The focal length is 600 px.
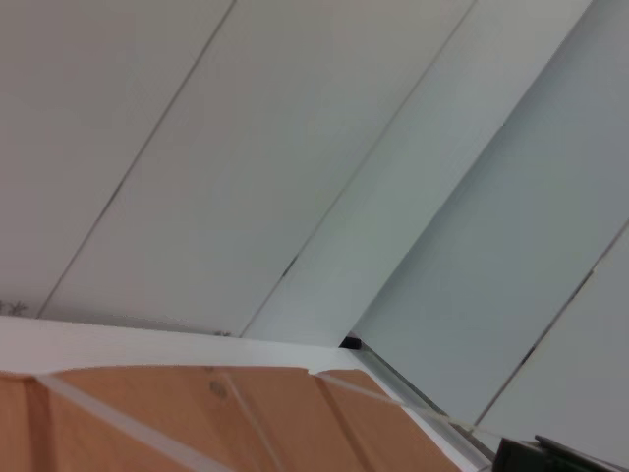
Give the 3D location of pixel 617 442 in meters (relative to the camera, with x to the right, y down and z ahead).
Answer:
(0.557, 0.366, 1.085)

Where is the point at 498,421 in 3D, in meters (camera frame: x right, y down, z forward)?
(0.379, 0.363, 1.199)

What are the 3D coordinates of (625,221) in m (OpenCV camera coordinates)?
(0.598, -0.032, 1.140)

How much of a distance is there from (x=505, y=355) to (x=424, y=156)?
1.435 ft

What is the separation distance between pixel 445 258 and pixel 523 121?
0.33 meters

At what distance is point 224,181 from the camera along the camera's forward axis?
0.83 m

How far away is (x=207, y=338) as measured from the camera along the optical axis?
993mm

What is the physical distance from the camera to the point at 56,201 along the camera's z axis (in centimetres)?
68.8

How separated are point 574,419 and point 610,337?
0.547ft

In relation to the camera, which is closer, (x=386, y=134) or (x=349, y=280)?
(x=386, y=134)

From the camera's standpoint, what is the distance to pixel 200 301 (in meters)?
0.95

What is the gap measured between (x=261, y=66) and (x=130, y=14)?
7.33 inches

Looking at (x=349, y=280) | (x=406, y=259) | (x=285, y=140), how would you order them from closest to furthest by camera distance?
(x=285, y=140), (x=349, y=280), (x=406, y=259)

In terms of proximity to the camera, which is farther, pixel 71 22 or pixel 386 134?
pixel 386 134

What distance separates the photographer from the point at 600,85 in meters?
1.20

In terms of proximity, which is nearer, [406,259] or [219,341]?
[219,341]

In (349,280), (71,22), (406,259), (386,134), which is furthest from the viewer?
(406,259)

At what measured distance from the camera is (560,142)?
4.013 ft

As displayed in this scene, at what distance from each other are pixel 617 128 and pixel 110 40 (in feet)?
3.19

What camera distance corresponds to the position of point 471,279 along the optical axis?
1.28 metres

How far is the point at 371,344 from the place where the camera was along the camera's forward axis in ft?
4.59

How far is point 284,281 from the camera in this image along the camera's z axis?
106.0cm

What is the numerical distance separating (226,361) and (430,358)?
1.733 feet
